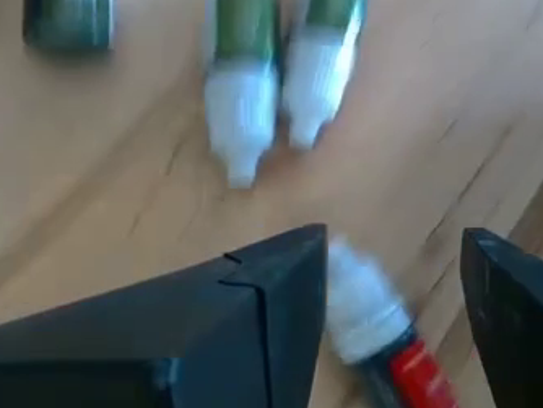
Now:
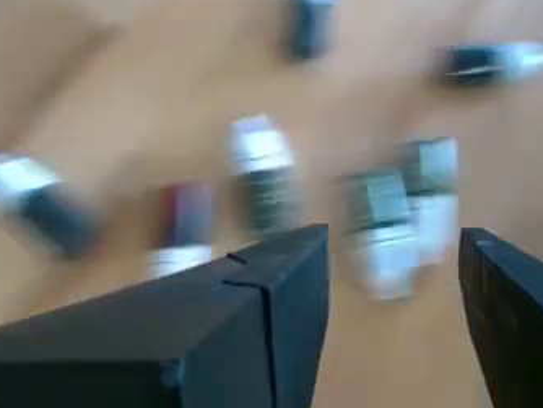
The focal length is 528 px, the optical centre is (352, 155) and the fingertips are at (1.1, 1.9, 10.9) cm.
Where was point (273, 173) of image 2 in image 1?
out of view
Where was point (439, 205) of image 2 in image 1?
[351, 51]
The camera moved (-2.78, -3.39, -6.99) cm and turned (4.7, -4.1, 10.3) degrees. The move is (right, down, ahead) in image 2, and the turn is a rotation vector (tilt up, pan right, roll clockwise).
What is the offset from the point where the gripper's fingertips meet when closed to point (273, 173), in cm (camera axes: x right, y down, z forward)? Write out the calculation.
Same point in image 1: out of view, so can't triangulate
Depth by eye ≈ 19.8 cm
Right of the camera = (x - centre x) · depth / focal length = (273 - 352) · 19.8 / 528 = -3.0 cm
Down from the camera = (y - centre y) · depth / focal length = (173 - 155) · 19.8 / 528 = 0.7 cm
Offset = (right, down, depth) - fingertips = (-3.0, 0.7, 19.8) - (1.1, 1.9, 10.9) = (-4.1, -1.2, 8.9) cm
Between the fingers? no
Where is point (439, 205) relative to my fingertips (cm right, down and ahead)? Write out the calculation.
Same point in image 1: (351, 51)
Lens distortion: small
Without the rotation = (351, 51) rotated by (-4.7, 4.1, -10.3) degrees = (374, 94)
Disparity in y = 94 - 205 = -111 px
Pixels from centre = 94 - 155 = -61 px
Depth = (focal length · move down - pixels from centre · move ahead) / disparity = (528 · (-3.39) - (-61) · (-6.99)) / (-111) = (-1789.92 - 426.39) / (-111) = -2216.31 / (-111) = 20.0 cm
Right of the camera = (x - centre x) · depth / focal length = (439 - 352) · 20.0 / 528 = 3.3 cm
Down from the camera = (y - centre y) · depth / focal length = (205 - 155) · 20.0 / 528 = 1.9 cm
Offset = (right, down, depth) - fingertips = (3.3, 1.9, 20.0) - (1.1, 1.9, 10.9) = (2.2, 0.0, 9.1) cm
Between the fingers? no
